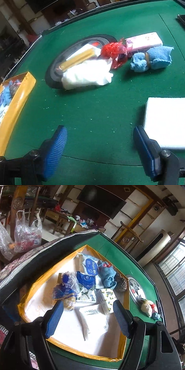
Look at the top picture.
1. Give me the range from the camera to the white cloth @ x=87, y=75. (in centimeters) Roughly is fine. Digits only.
23
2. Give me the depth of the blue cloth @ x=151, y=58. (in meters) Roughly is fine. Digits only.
0.19
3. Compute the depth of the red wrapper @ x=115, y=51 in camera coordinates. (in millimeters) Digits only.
238
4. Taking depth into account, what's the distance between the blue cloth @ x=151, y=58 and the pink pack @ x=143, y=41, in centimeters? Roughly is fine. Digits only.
6
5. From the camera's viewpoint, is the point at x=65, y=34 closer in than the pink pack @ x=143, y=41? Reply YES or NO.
NO.
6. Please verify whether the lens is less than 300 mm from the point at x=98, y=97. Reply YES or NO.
YES.
